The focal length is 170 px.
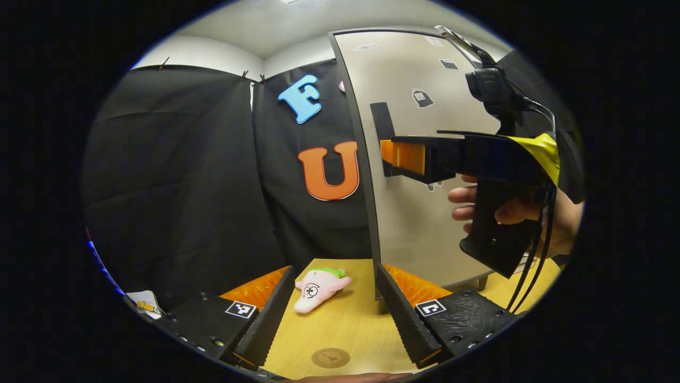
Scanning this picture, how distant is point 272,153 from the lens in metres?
0.819

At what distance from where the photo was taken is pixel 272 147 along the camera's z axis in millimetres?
815

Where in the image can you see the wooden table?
(362, 313)

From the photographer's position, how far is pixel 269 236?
32.50 inches

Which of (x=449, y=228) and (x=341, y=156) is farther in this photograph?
(x=341, y=156)

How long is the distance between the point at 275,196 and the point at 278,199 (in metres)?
0.026

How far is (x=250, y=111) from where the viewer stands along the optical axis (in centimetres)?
73.2

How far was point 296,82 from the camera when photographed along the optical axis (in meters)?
0.745

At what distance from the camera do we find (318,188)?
0.812 meters

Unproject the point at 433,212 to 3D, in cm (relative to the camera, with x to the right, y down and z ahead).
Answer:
(18.1, 4.3, 28.9)

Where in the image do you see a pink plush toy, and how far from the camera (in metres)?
(319, 287), 0.466 metres

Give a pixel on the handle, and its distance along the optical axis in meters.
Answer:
(382,125), 0.278 meters

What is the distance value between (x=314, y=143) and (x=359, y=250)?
0.647m

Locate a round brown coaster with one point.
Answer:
(330, 357)

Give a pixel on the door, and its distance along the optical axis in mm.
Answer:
(425, 223), 295 mm

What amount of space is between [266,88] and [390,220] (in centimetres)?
107.0

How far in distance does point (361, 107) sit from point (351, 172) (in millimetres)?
492

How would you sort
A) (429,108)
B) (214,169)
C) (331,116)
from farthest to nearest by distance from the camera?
(331,116) > (214,169) > (429,108)

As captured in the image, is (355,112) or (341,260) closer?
(355,112)

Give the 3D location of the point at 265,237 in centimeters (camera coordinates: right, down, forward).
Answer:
(-38.6, 26.6, 81.0)

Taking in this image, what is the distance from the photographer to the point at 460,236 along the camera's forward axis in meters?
0.281

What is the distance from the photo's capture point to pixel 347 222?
0.804 meters
